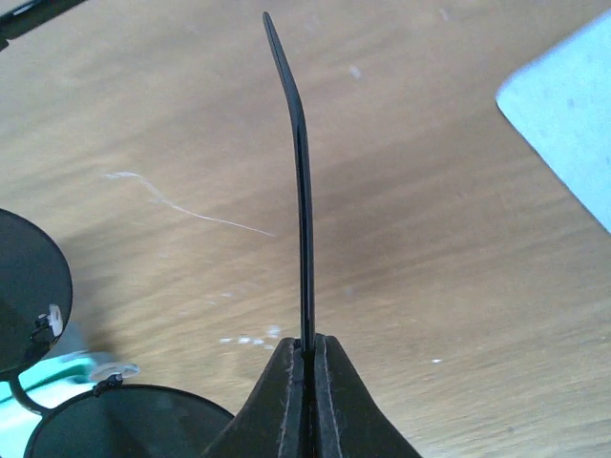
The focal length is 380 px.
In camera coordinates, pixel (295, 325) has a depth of 0.181 m.
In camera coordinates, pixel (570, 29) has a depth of 0.170 m.
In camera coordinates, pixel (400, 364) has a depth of 0.166 m.
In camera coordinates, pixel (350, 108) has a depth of 0.191 m.
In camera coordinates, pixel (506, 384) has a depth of 0.154 m.
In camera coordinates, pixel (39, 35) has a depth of 0.259 m.
